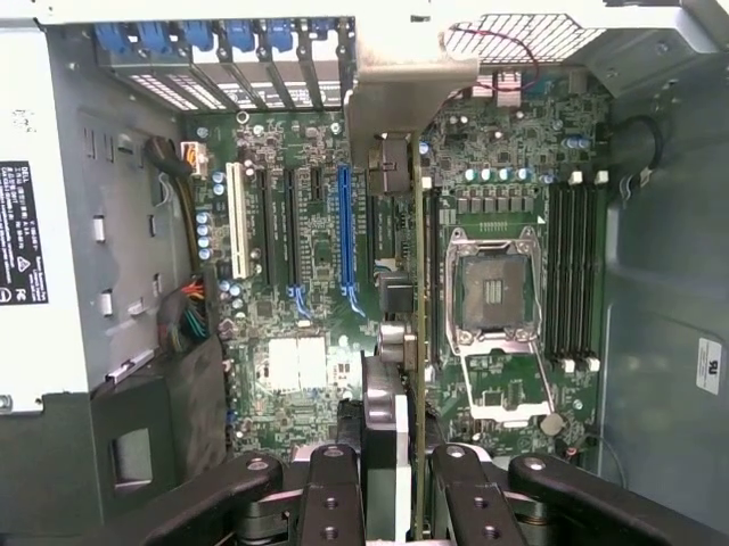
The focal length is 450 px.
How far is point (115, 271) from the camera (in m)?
0.241
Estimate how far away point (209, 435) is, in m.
0.309
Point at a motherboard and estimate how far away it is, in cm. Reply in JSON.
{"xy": [297, 239], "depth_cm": 34.6}
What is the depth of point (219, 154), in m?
0.337
